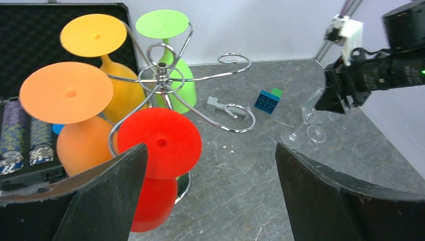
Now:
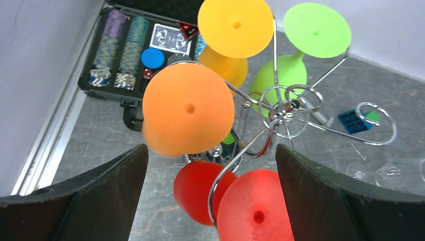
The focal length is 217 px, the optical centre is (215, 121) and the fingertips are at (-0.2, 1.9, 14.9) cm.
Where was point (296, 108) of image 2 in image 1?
[163, 67]
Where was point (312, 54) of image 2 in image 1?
[165, 37]
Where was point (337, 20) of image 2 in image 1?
[175, 15]
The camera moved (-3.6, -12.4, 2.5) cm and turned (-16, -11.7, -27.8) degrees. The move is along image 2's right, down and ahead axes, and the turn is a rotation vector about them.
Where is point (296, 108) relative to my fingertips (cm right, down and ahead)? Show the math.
In image 1: (163, 67)
Lens distortion: small
With the camera's turn undone = (163, 67) rotated by (16, 11.7, 27.8) degrees = (253, -10)
Shift in y = -10 - 108 = -118 px
Pixels from centre = -10 - 121 = -131 px
Depth = (focal length · move down - pixels from centre · move ahead) / shift = (217 · (-12.4) - (-131) · 2.5) / (-118) = (-2690.8 - (-327.5)) / (-118) = -2363.3 / (-118) = 20.0 cm
Right of the camera = (x - centre x) · depth / focal length = (296 - 215) · 20.0 / 217 = 7.5 cm
Down from the camera = (y - centre y) · depth / focal length = (108 - 121) · 20.0 / 217 = -1.2 cm
From the fingertips = (right, down, depth) - fingertips = (7.5, -1.2, 20.0) - (-0.2, 1.9, 14.9) = (7.7, -3.1, 5.1) cm
Between the fingers? no
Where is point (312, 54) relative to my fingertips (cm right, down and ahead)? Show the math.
In image 1: (165, 37)
Lens distortion: small
With the camera's turn undone = (165, 37) rotated by (16, 11.7, 27.8) degrees = (272, -46)
Shift in y = -46 - 54 = -100 px
Pixels from centre = -46 - 121 = -167 px
Depth = (focal length · move down - pixels from centre · move ahead) / shift = (217 · (-12.4) - (-167) · 2.5) / (-100) = (-2690.8 - (-417.5)) / (-100) = -2273.3 / (-100) = 22.7 cm
Right of the camera = (x - centre x) · depth / focal length = (312 - 215) · 22.7 / 217 = 10.1 cm
Down from the camera = (y - centre y) · depth / focal length = (54 - 121) · 22.7 / 217 = -7.0 cm
From the fingertips = (right, down, depth) - fingertips = (10.1, -7.0, 22.7) - (-0.2, 1.9, 14.9) = (10.3, -8.9, 7.8) cm
Between the fingers? no
